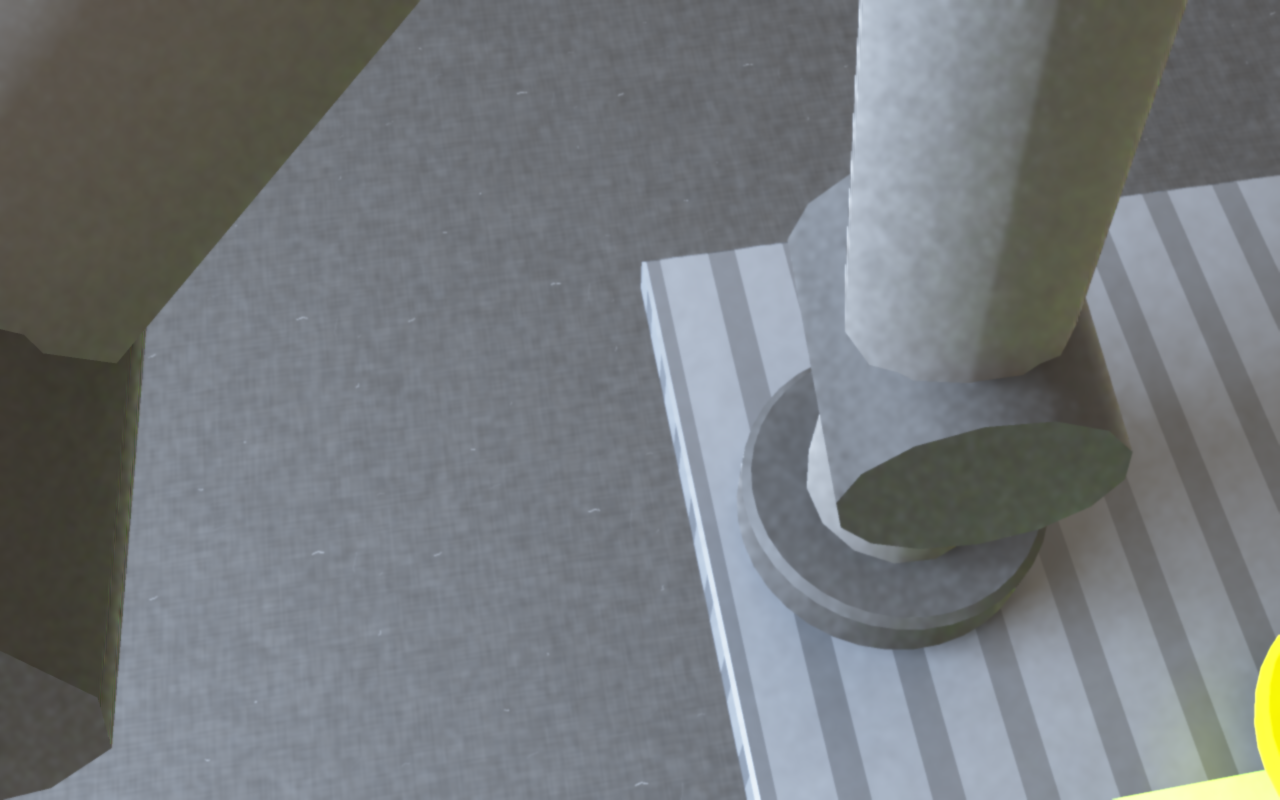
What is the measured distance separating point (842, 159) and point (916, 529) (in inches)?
48.65

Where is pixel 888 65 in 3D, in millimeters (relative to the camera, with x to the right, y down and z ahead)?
(63, -84, 347)

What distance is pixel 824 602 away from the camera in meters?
0.588

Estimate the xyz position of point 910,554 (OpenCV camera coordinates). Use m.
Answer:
(0.116, 0.066, 0.587)

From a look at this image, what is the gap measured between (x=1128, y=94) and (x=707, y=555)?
1.117 ft

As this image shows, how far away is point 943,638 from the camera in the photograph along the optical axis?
0.602 meters

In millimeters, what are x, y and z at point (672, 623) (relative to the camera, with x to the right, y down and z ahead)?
(33, 228, 1404)

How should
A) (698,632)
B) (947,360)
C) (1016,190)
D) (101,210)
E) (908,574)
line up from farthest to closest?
(698,632) > (908,574) > (947,360) > (1016,190) > (101,210)

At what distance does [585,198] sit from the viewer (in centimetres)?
165.9

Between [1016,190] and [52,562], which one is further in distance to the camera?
[1016,190]

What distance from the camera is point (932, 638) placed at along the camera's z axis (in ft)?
1.963

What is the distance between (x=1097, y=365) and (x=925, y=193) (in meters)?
0.139

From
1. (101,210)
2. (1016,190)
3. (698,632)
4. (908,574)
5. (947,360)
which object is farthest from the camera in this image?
(698,632)

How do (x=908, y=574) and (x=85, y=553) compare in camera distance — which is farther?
(x=908, y=574)

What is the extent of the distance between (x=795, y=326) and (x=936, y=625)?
178 mm

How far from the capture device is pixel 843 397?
483 millimetres

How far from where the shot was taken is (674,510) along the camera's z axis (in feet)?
4.805

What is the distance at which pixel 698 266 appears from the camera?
708 millimetres

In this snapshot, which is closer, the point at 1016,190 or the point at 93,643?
the point at 93,643

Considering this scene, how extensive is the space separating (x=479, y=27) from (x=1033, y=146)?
153.6cm

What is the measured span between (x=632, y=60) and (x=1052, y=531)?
124.6 cm

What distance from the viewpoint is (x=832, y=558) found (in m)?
0.595

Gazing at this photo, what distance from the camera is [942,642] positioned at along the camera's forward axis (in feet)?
1.993
